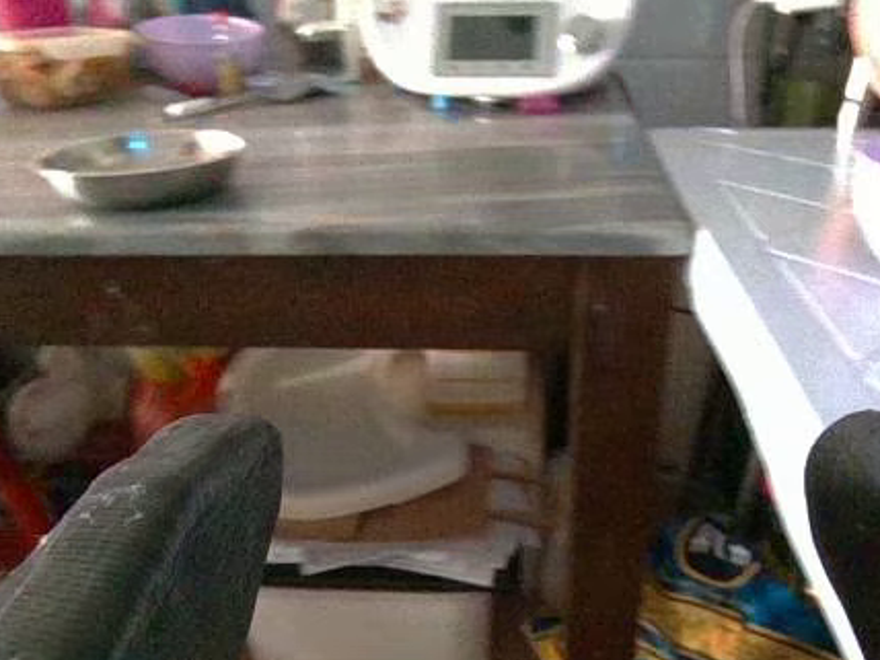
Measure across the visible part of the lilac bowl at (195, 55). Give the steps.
Actual size ≈ 12.8 cm
Edges: (144, 55), (262, 55)
Size in pixels = 262 - 144 = 118 px
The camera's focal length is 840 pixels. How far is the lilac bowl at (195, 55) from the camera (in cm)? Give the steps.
Distance = focal length · actual size / size in pixels = 840 · 12.8 / 118 = 91.1 cm
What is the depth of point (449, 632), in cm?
98.4
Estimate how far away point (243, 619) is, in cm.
9.0
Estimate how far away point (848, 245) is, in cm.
46.6
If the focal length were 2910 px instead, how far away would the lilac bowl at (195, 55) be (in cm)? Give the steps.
Distance = focal length · actual size / size in pixels = 2910 · 12.8 / 118 = 315.7 cm
